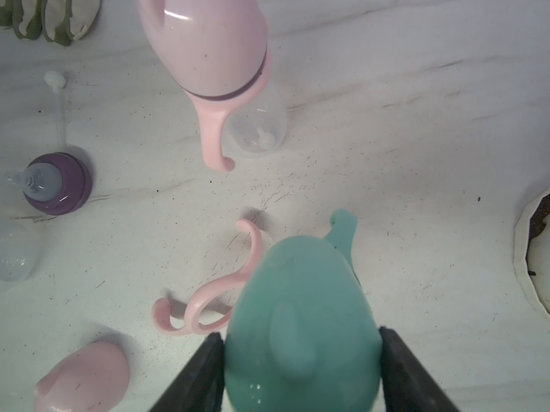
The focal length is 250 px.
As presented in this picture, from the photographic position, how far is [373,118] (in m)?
0.283

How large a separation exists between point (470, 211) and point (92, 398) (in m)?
0.420

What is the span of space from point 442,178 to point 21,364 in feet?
1.670

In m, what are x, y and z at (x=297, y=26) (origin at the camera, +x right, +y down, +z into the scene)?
(0.029, -0.213, 0.311)

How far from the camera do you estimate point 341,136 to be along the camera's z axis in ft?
0.938

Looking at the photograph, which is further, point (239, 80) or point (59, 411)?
point (59, 411)

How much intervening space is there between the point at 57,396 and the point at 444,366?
36.7cm

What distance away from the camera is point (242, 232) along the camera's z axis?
0.288 m

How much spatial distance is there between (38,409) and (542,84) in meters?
0.604

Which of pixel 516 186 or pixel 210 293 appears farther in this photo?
pixel 516 186

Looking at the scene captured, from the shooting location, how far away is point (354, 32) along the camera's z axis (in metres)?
0.300

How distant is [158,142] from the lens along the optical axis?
1.036ft

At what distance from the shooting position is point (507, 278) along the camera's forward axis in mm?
242

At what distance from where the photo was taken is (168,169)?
31.0 cm

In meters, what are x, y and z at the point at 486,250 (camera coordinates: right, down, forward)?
(0.232, 0.046, 0.249)

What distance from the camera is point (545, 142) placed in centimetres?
25.3

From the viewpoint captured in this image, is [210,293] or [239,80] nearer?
[239,80]

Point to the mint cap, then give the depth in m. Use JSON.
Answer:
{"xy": [302, 287], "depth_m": 0.090}
